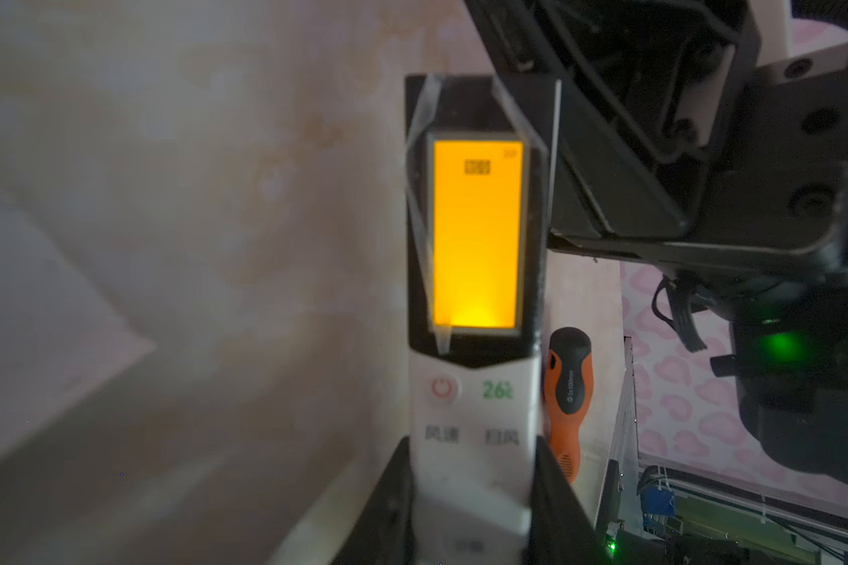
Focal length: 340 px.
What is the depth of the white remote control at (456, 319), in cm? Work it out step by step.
True size ≈ 2.6 cm
Endpoints: (408, 319), (542, 319)
Size in pixels = 542 - 408 = 134 px
Distance from the camera = focal length * true size / size in pixels = 340 * 2.6 / 134 = 6.6 cm
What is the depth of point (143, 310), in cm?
6.0
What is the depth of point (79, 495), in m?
0.055
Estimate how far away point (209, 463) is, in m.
0.070
